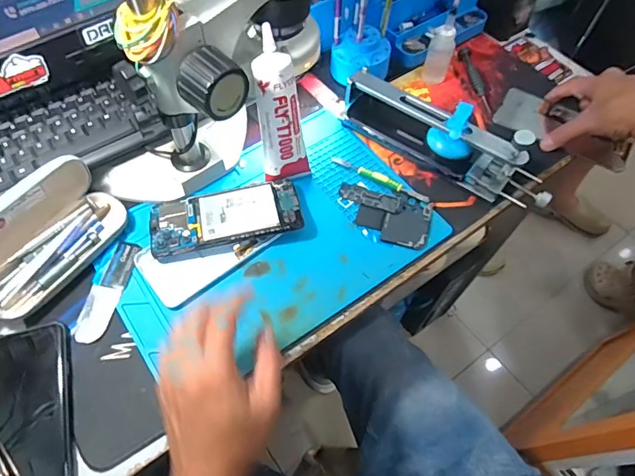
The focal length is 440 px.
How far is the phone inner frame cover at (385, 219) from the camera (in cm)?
49.3
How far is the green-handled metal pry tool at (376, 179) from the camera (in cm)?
51.5
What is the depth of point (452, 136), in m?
0.472
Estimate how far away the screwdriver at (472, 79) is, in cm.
58.8
